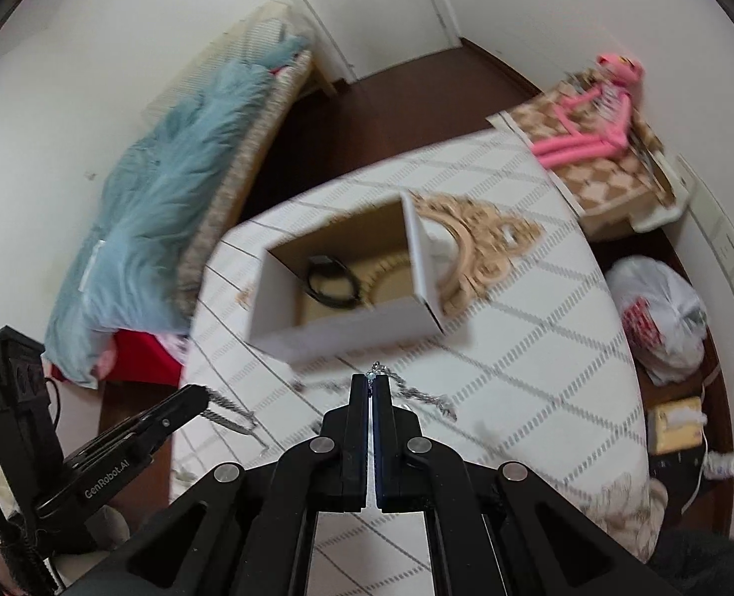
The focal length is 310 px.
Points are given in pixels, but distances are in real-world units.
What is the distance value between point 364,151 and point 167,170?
2.919 feet

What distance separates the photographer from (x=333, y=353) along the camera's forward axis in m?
0.305

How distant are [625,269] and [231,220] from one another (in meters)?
0.993

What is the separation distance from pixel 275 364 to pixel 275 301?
0.243 feet

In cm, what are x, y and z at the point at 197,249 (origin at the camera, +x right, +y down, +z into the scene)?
(-39.5, -11.5, 63.3)

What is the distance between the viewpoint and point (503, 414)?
8.41 inches

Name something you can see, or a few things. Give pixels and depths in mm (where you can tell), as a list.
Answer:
- thin silver chain (415, 391)
- round table (545, 344): 223 mm
- blue blanket (171, 205): 577 mm
- pink plush toy (595, 115)
- plastic bag (660, 315)

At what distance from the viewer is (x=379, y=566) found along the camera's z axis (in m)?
0.186

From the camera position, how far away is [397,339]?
0.277 meters

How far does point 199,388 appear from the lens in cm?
17.6

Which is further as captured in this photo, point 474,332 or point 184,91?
point 184,91

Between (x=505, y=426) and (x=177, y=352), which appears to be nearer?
(x=505, y=426)

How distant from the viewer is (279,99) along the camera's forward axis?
3.571 feet

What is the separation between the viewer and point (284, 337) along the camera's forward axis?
0.266 meters

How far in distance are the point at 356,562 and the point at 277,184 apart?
64.16 inches

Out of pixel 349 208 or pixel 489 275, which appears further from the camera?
pixel 349 208

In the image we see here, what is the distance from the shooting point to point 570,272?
0.783 feet

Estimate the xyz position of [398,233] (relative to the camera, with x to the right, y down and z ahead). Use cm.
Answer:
(3.4, -6.8, 32.0)
